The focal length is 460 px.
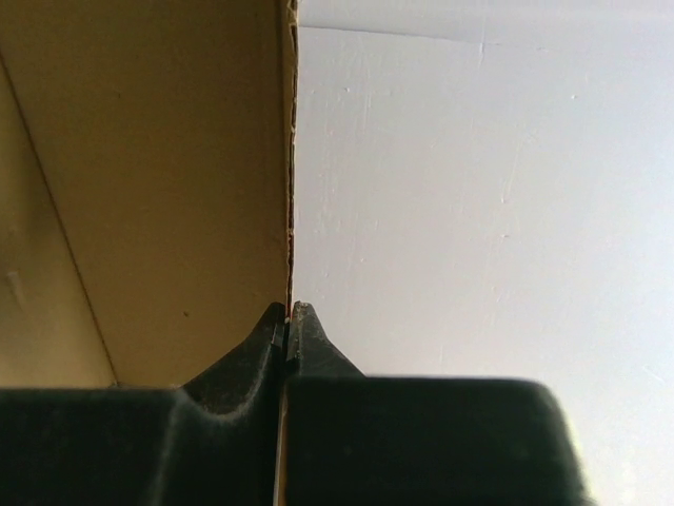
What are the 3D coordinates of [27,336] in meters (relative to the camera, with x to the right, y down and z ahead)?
(-0.113, 0.030, 0.159)

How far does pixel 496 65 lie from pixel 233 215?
0.448 meters

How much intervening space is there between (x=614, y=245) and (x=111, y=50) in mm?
561

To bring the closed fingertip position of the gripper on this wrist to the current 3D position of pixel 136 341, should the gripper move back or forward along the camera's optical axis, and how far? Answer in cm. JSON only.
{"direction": "forward", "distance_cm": 4.2}

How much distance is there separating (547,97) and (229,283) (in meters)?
0.470

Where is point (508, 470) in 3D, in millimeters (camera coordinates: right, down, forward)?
(11, 14, 30)

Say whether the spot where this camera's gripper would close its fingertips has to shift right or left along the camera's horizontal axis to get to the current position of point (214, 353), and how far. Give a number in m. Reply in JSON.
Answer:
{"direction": "left", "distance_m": 0.035}

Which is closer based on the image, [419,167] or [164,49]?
[164,49]

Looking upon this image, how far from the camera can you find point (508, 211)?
1.755 ft

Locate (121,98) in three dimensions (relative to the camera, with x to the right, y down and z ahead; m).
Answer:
(-0.069, -0.049, 0.142)

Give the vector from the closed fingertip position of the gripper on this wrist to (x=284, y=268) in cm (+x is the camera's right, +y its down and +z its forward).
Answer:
(-0.3, -1.4, 1.3)

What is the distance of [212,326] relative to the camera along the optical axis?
178 mm

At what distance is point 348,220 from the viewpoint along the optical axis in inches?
21.41

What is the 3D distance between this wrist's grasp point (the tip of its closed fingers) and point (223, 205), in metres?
0.043

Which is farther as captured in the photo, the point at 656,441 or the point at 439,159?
the point at 656,441

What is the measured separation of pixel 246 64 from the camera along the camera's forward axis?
0.445ft

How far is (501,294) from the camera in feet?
1.820

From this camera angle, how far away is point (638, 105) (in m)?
0.506

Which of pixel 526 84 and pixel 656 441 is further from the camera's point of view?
pixel 656 441

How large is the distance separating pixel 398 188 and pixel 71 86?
1.389 feet

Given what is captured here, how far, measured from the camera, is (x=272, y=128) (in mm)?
142

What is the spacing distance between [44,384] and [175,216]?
8.8 cm

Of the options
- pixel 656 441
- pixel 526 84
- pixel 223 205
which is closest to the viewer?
pixel 223 205

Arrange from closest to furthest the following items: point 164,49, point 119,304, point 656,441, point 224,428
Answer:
point 224,428
point 164,49
point 119,304
point 656,441

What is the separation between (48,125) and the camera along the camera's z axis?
14.6 centimetres

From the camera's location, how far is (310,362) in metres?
0.090

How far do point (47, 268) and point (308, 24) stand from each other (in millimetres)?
430
